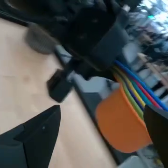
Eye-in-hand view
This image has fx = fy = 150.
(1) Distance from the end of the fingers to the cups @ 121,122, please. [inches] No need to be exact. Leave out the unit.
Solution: 4
